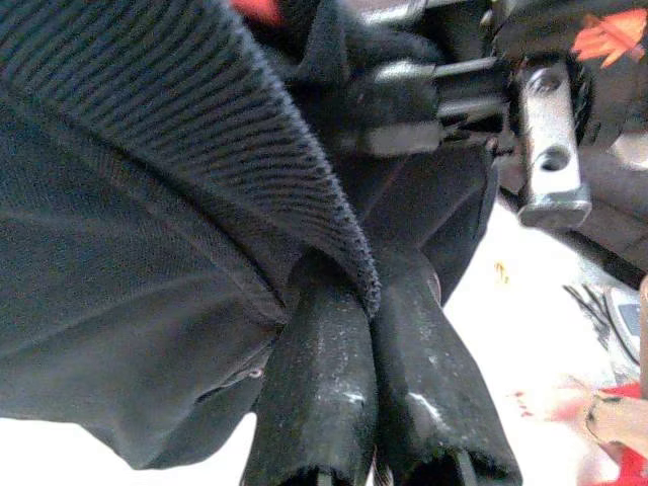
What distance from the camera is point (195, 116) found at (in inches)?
2.38

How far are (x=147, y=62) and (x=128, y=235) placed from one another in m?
0.05

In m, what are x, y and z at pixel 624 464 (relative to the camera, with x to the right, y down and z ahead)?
(0.570, 0.430, 0.790)

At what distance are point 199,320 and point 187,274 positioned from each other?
0.03m

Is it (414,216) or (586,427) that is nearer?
(414,216)

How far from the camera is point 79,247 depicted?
0.322 ft

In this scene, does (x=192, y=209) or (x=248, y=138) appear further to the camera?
(x=192, y=209)

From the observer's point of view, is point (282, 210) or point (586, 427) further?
point (586, 427)

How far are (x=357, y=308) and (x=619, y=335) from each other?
4.027 feet

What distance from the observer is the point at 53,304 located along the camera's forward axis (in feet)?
0.36

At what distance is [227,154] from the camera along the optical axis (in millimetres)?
63

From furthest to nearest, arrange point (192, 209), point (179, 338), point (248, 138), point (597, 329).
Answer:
1. point (597, 329)
2. point (179, 338)
3. point (192, 209)
4. point (248, 138)

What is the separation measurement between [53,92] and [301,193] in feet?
0.14

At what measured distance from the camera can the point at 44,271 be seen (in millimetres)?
103

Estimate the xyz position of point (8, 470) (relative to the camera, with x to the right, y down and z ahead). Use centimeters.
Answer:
(-50.6, 36.0, 64.4)

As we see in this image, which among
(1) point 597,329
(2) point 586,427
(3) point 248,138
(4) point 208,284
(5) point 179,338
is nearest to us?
(3) point 248,138

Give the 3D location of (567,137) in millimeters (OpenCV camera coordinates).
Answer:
(59, -26, 101)

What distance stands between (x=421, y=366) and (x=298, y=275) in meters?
0.03

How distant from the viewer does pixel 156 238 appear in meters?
0.10

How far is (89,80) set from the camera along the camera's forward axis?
60 mm

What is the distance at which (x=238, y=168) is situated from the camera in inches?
2.52

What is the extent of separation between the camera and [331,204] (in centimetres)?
6.1
